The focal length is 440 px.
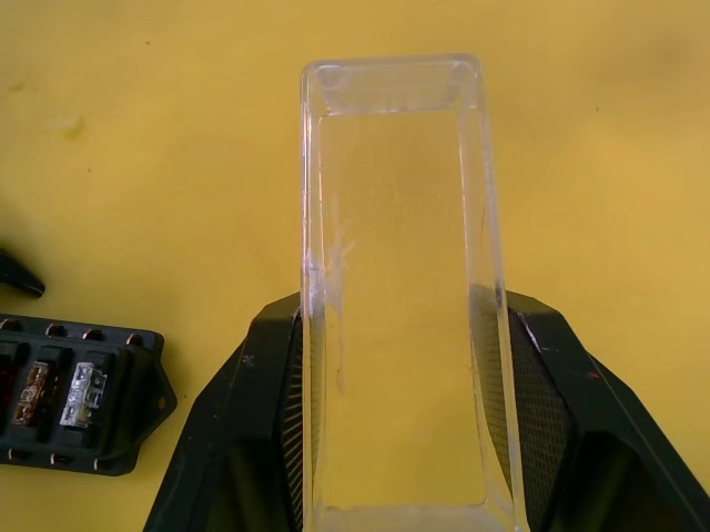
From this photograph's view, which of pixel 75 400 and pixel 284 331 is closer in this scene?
pixel 284 331

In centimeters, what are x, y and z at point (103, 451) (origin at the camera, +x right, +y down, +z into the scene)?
(-8.3, 6.2, 14.1)

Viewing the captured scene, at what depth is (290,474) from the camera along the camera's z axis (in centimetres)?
6.3

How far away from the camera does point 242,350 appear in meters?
0.070

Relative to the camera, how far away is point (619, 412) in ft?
0.200

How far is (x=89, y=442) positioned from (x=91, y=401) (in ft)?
0.042

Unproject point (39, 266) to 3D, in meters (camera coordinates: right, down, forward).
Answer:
(-0.132, 0.000, 0.179)

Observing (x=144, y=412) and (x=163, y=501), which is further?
(x=144, y=412)

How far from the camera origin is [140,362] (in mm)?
153

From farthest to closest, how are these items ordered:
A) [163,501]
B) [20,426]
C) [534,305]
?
1. [20,426]
2. [534,305]
3. [163,501]

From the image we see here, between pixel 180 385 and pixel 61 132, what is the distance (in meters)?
0.129

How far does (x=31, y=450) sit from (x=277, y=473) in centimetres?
12.9

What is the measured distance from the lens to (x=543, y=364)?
0.219ft

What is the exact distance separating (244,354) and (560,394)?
49 millimetres

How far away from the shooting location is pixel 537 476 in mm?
67

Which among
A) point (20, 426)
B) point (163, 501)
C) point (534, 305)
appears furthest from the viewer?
point (20, 426)

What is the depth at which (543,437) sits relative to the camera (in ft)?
0.215

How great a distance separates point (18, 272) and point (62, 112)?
0.077 meters

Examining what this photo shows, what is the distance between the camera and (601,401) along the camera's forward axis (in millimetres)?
62

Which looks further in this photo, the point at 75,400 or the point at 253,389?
the point at 75,400

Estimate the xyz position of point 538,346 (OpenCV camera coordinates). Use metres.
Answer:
(0.030, 0.013, 0.070)

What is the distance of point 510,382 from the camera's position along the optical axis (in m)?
0.075

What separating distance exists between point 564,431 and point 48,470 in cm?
17.7
